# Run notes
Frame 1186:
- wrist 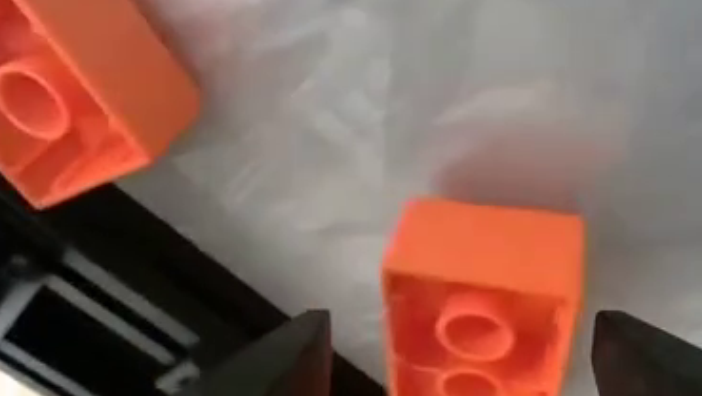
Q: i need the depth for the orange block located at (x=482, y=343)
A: Its depth is about 107mm.
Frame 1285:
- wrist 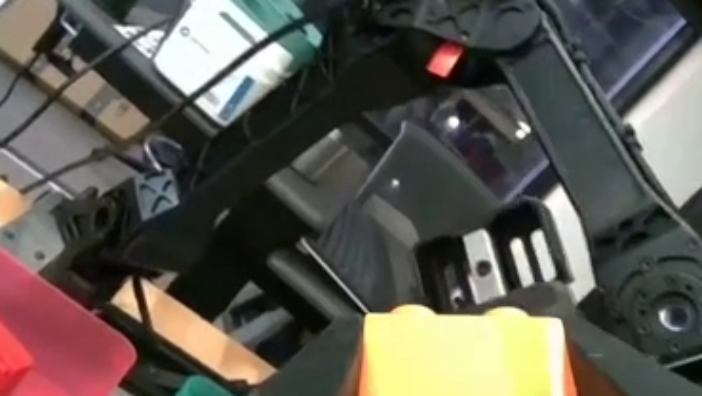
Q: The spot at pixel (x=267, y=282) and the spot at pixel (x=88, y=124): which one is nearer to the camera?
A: the spot at pixel (x=267, y=282)
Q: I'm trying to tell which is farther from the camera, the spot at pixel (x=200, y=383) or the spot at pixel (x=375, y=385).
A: That's the spot at pixel (x=200, y=383).
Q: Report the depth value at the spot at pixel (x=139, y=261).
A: Approximately 486mm.
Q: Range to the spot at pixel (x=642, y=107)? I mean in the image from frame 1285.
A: Maybe 3098mm.
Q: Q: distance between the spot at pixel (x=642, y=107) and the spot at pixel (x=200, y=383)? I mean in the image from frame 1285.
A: Best guess: 3122mm.
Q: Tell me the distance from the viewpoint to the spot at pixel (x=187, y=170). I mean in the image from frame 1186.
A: About 141mm.
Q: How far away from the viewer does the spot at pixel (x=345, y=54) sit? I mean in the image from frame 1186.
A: Somewhere near 113mm.
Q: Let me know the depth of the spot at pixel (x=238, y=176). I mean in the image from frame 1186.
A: Close to 137mm.
